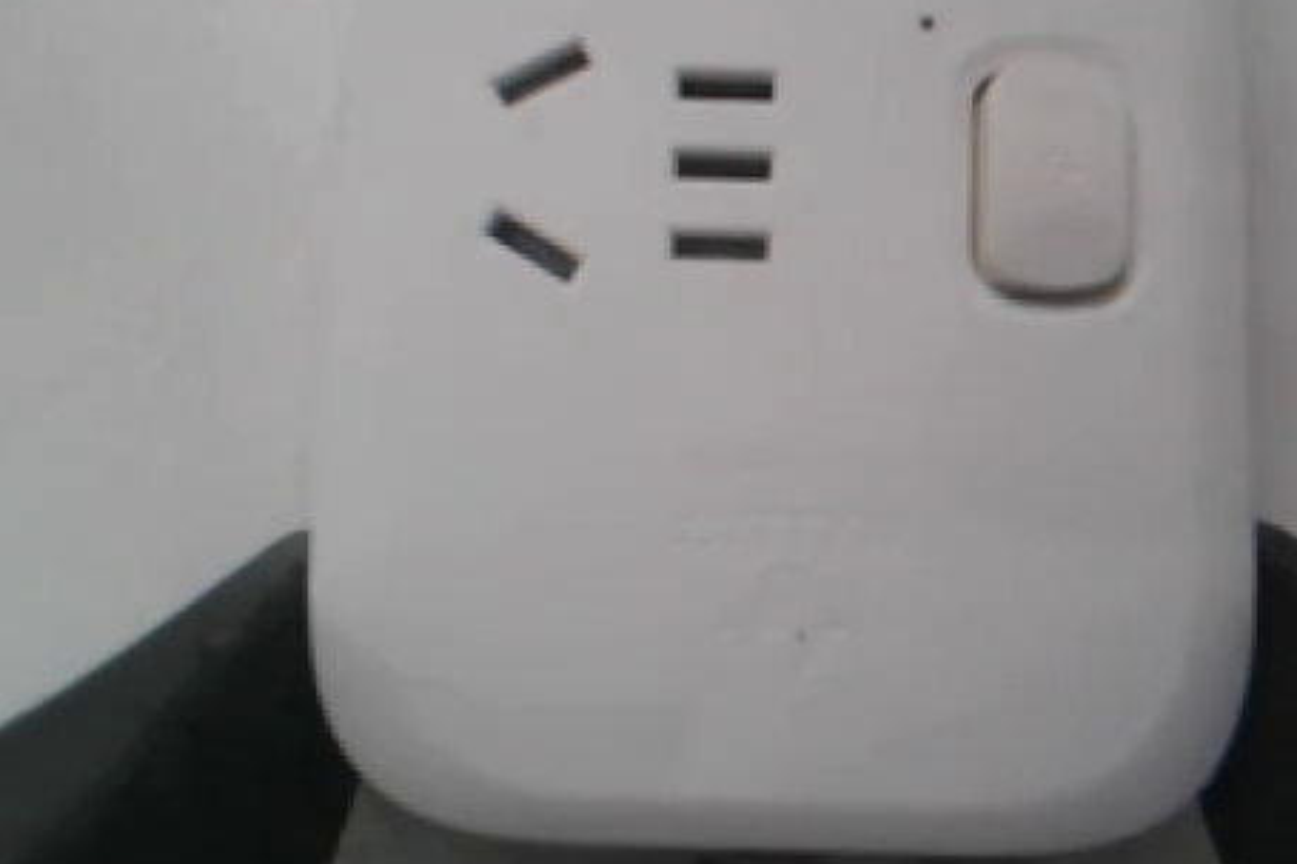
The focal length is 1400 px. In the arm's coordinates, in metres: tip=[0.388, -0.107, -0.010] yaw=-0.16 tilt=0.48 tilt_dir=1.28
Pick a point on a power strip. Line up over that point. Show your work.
Power strip: at (776, 403)
Where the gripper would land: (786, 684)
Gap right in the image ≈ -0.003 m
Gap up in the image ≈ 0.023 m
Image right, in the arm's axes = (cos(yaw), sin(yaw)) = (cos(-0.16), sin(-0.16)) = (0.987, -0.159)
Image up, in the arm's axes = (-sin(yaw), cos(yaw)) = (0.159, 0.987)
Move = gap right × image right + gap up × image up = -0.003 × (0.987, -0.159) + 0.023 × (0.159, 0.987) = (0.001, 0.023) m
Goal = tip + move = (0.388, -0.107) + (0.001, 0.023) = (0.389, -0.084) m
Distance to move = √(0.001² + 0.023²) = 0.023 m
Already lined up (within 0.02 m)? 0.023 ≥ 0.02, so no
